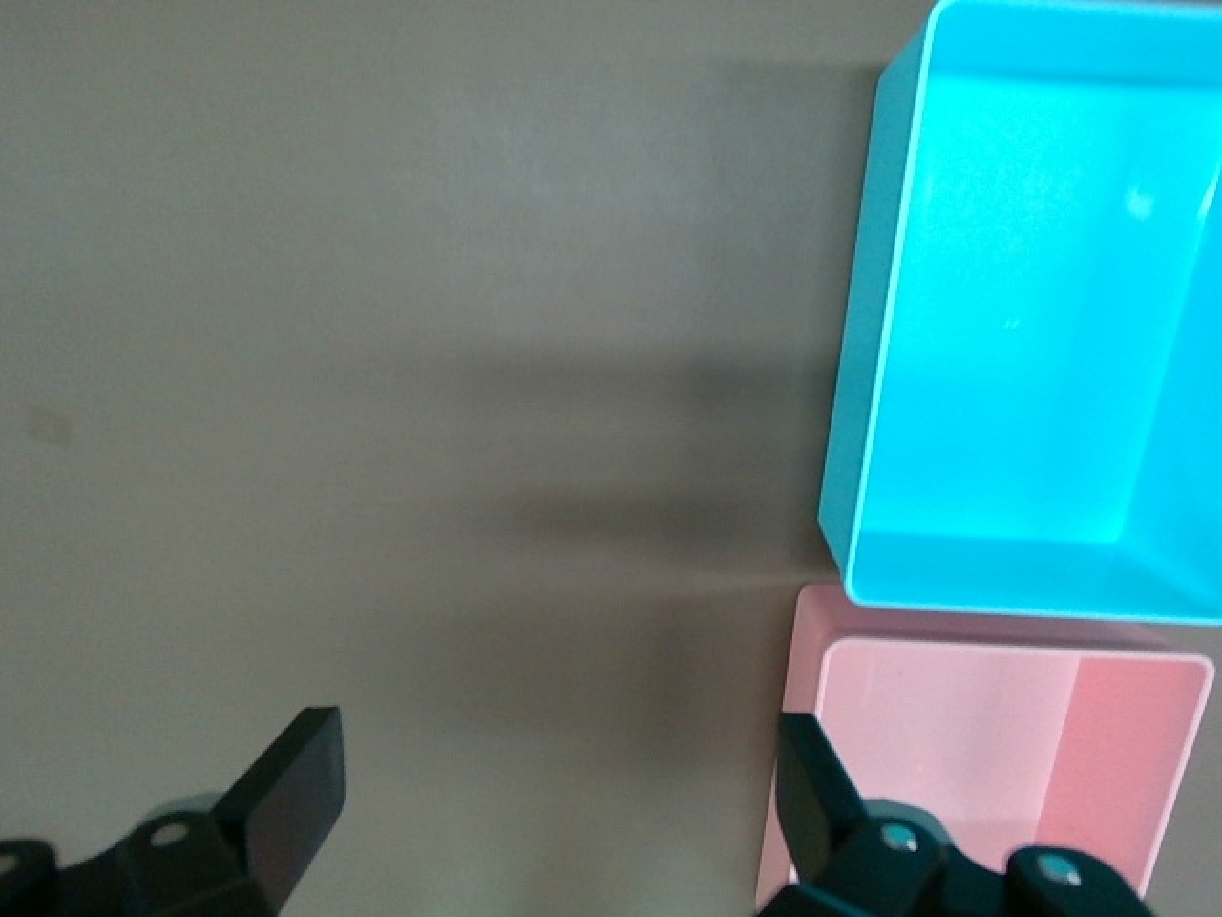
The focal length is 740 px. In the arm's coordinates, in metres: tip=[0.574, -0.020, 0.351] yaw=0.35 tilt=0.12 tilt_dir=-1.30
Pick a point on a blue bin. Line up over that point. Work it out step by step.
Blue bin: at (863, 383)
Spot straight below the gripper: (599, 427)
Gap right in the picture ≈ 0.153 m
Gap up in the picture ≈ 0.039 m
Picture right, in the arm's axes = (cos(yaw), sin(yaw)) = (cos(0.35), sin(0.35)) = (0.939, 0.343)
Picture up, in the arm's axes = (-sin(yaw), cos(yaw)) = (-0.343, 0.939)
Move = gap right × picture right + gap up × picture up = 0.153 × (0.939, 0.343) + 0.039 × (-0.343, 0.939) = (0.130, 0.089) m
Goal = tip + move = (0.574, -0.020) + (0.130, 0.089) = (0.704, 0.069) m
Distance to move = √(0.130² + 0.089²) = 0.158 m
Lined up before moving (within 0.02 m)? 0.158 ≥ 0.02, so no
